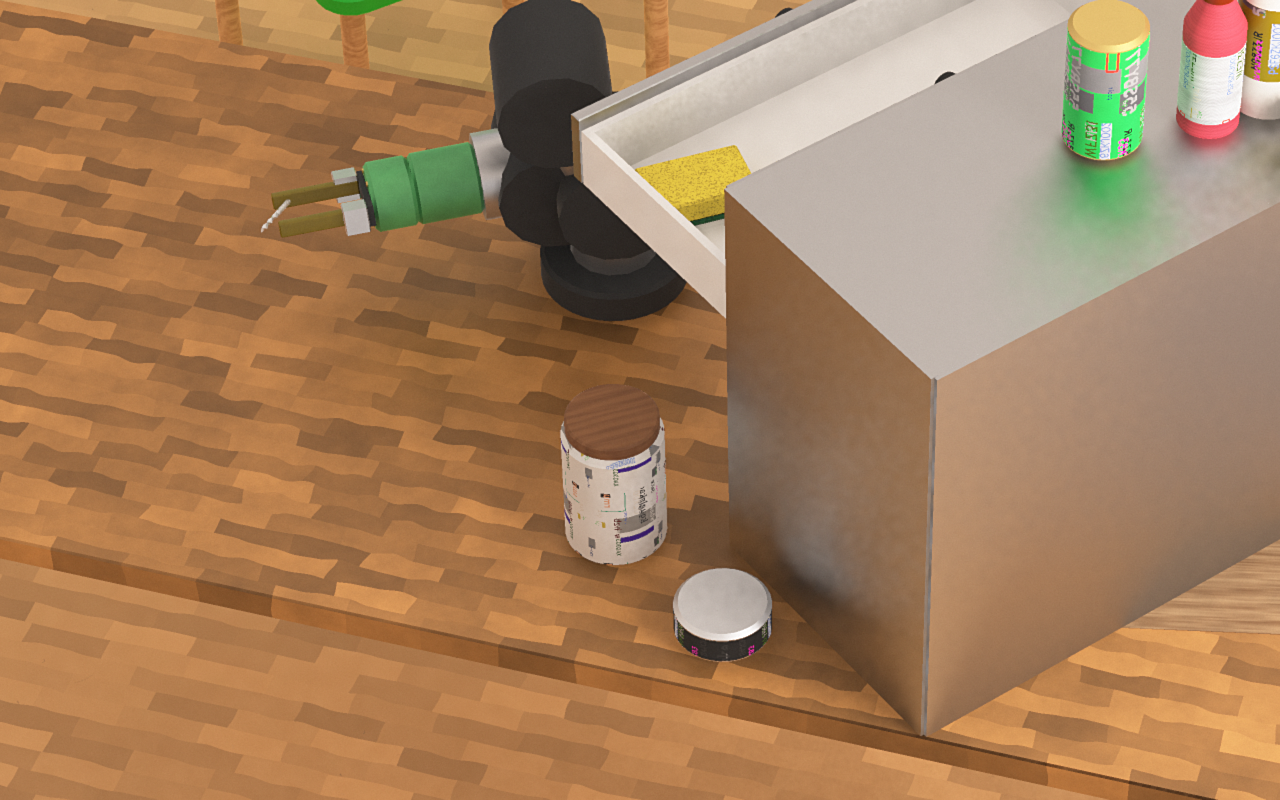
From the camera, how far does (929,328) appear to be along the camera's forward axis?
11.559ft

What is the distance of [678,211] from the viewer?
378.4cm

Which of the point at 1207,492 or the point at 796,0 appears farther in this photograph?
the point at 796,0

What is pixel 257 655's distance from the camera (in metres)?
4.850

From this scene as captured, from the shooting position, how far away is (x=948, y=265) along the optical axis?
357.5 centimetres

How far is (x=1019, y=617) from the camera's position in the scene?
375.1 cm

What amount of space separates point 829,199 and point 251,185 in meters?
0.846

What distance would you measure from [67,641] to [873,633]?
1.376 metres

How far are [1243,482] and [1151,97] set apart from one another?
0.356 meters

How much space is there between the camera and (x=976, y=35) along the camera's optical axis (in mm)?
4028

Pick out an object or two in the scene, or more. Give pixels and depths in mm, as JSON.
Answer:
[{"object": "can", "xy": [1105, 79], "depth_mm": 3594}]

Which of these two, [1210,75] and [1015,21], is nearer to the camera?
[1210,75]

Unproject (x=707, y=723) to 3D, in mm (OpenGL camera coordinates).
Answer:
(72, -344, -4764)

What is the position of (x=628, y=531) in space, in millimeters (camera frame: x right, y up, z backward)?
(-10, -114, -3891)

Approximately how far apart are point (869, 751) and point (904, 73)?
990mm

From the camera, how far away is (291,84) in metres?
4.401

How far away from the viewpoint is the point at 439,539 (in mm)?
3953
